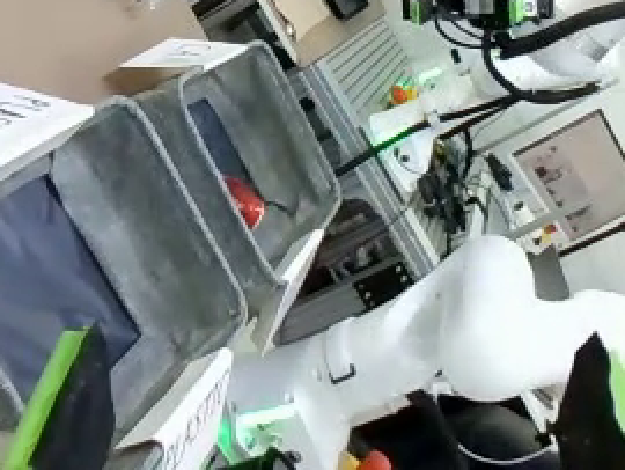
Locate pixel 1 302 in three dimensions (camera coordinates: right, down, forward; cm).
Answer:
(-23.6, 5.3, 60.4)

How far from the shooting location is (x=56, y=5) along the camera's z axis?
0.877m

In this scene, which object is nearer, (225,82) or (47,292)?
(47,292)

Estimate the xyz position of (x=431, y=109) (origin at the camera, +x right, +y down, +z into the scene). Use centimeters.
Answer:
(32.8, -34.0, 225.1)

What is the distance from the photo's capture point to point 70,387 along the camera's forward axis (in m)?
0.132

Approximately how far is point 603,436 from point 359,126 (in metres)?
1.997

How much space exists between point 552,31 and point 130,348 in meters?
0.529

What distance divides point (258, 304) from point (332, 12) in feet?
5.888

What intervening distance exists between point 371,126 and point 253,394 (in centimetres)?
126.4

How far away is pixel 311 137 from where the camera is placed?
1049 millimetres

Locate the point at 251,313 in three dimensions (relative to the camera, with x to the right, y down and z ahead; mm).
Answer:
(-57, 74, 780)

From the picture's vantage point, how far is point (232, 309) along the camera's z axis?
0.744 meters

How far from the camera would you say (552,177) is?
2.850m

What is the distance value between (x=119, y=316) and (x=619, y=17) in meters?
0.579

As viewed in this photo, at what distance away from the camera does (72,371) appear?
13.4 centimetres

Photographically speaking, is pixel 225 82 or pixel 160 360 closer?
pixel 160 360

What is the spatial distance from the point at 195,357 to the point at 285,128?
401mm

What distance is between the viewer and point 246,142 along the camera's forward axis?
3.383ft

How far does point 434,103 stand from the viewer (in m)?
2.268

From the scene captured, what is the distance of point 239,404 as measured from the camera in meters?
0.997
